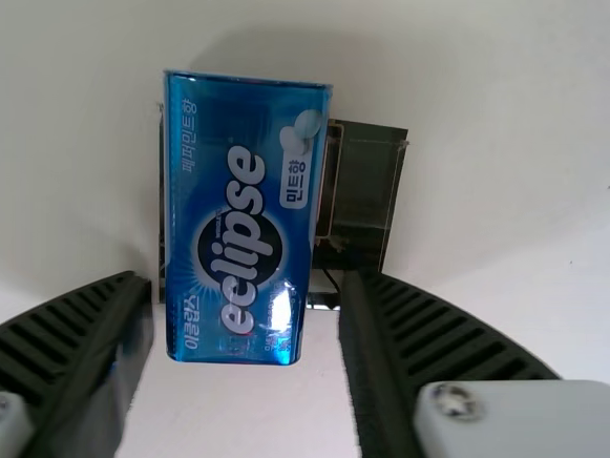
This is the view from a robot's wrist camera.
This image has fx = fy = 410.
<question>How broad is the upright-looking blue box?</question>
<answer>That'd be about 3.7 centimeters.</answer>
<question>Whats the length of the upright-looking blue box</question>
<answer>7.3 centimeters, roughly.</answer>
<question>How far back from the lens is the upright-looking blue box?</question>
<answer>It's 9.4 centimeters away.</answer>
